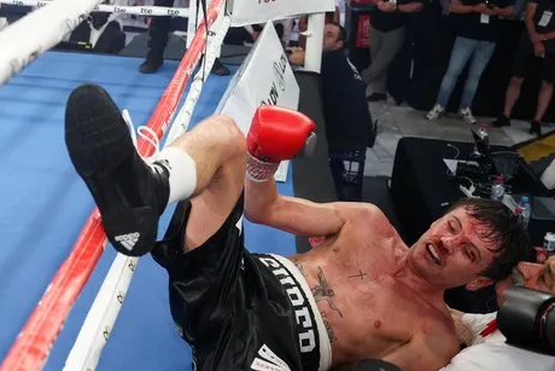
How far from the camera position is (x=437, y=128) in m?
5.64

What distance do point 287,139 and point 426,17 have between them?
4593 millimetres

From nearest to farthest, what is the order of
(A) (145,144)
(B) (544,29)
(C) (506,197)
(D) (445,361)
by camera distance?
(A) (145,144), (D) (445,361), (C) (506,197), (B) (544,29)

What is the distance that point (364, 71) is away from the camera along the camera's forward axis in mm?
6151

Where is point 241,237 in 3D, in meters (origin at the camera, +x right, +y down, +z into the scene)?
(-0.08, 0.12, 1.54)

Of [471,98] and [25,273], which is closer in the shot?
[25,273]

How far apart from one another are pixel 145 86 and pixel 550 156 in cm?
331

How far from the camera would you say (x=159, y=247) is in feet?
4.64

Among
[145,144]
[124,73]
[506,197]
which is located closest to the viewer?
[145,144]

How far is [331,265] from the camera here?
1.77m

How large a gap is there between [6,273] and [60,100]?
144 cm

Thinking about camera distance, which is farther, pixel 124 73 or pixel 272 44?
pixel 124 73

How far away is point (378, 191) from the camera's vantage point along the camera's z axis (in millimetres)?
4183

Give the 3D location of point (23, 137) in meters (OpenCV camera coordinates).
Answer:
(-0.98, -0.19, 2.70)

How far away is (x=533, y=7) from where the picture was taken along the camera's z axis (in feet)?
17.8

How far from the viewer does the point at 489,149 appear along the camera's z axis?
3280 millimetres

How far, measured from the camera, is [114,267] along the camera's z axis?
1.29 m

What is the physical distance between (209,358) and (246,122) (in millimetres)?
1003

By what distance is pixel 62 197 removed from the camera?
230 cm

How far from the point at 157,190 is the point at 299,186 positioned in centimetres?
152

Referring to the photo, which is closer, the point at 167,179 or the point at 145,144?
the point at 167,179

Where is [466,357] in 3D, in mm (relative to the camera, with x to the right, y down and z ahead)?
(389, 353, 1414)

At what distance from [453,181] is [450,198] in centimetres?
22
